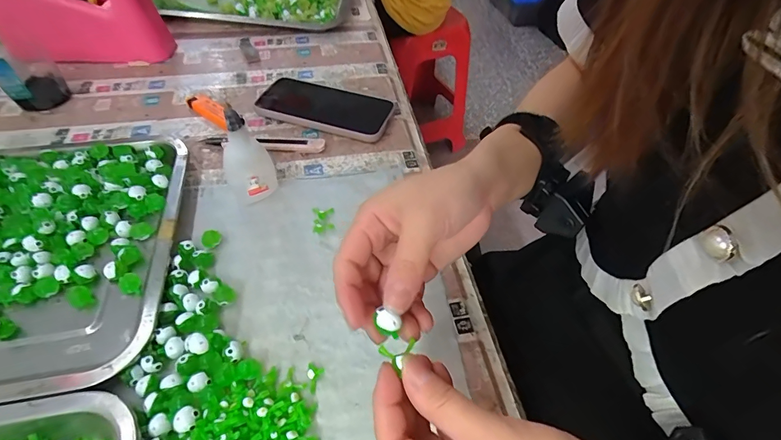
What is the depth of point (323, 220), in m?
0.371
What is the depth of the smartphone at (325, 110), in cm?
48.1
